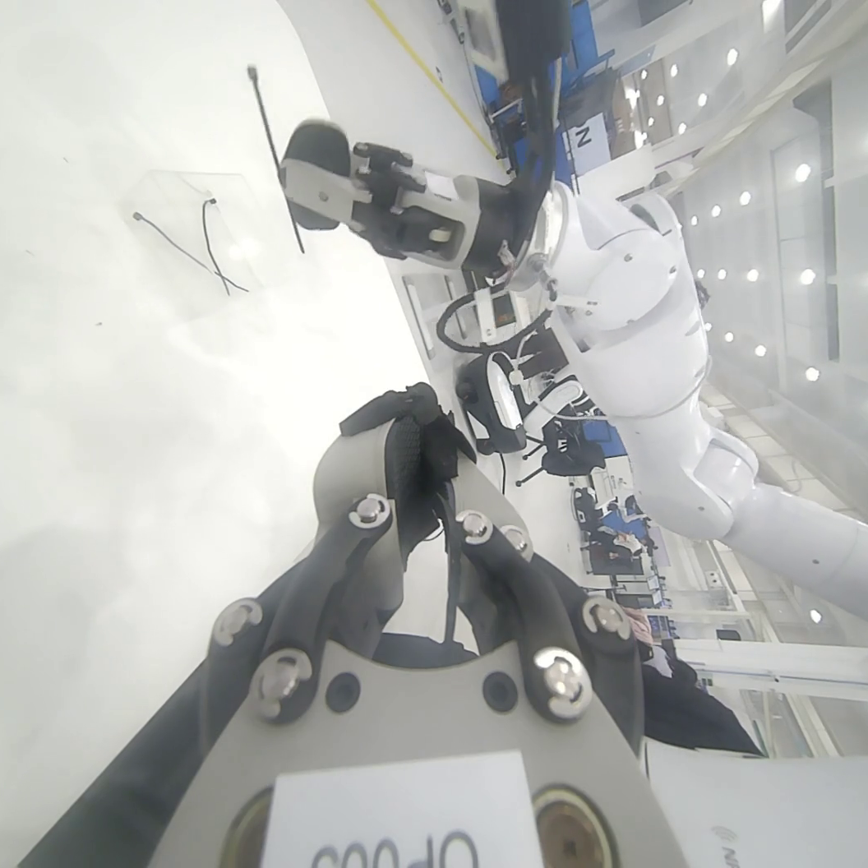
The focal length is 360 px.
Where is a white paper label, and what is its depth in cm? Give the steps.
Pixel: (460, 812)
Opposite edges: (271, 809), (532, 809)
Apparent size = 532 − 271 = 261 px
True size ≈ 3.3 cm
Depth = focal length × true size ÷ apparent size = 360 × 3.3 ÷ 261 = 4.6 cm
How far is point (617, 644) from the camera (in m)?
0.07
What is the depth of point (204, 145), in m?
0.34
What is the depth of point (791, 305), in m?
5.08
